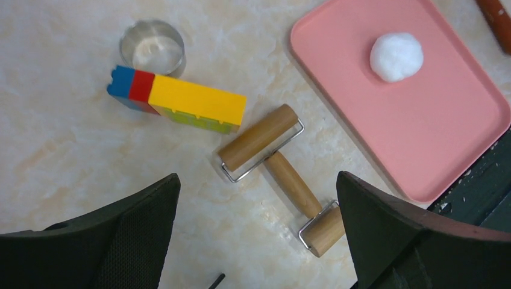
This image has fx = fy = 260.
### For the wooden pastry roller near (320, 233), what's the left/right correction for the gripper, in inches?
2.8 to the right

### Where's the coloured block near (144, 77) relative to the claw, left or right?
left

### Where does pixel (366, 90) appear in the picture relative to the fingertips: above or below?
above

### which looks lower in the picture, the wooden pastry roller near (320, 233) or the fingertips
the wooden pastry roller near (320, 233)

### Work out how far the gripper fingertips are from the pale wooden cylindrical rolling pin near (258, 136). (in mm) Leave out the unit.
164

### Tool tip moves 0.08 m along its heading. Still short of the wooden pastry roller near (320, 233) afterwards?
no

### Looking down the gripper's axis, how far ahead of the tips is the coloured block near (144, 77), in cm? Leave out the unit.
13.9

